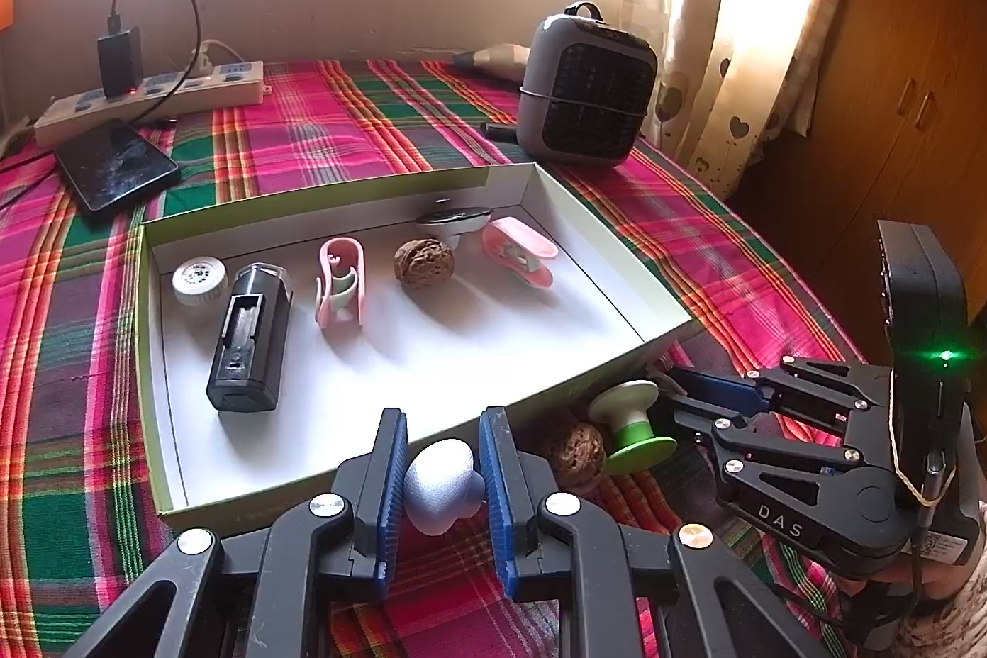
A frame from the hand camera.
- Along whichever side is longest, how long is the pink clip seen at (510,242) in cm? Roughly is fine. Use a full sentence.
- The true length of the pink clip seen at (510,242), not its pixel size, is 4 centimetres.
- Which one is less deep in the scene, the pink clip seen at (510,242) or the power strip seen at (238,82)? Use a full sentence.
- Comparing the pink clip seen at (510,242) and the power strip seen at (238,82), the smaller distance from the camera belongs to the pink clip.
